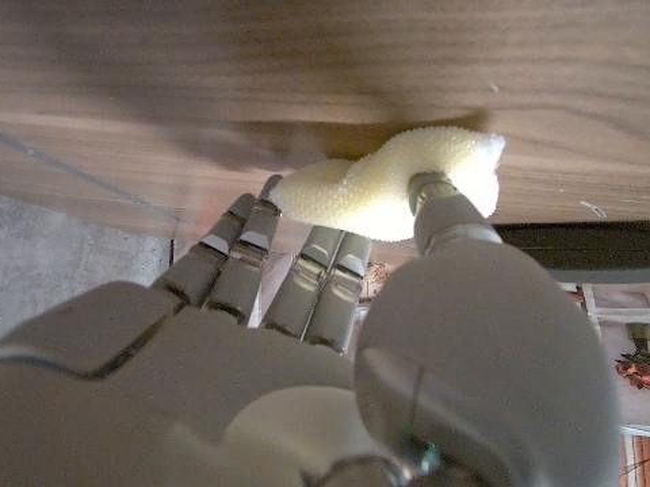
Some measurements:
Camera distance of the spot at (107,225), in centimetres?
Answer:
53.1
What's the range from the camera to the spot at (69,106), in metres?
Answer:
0.120
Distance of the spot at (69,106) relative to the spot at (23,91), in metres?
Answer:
0.015
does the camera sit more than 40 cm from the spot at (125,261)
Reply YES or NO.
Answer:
YES
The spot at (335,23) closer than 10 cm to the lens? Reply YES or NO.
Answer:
YES
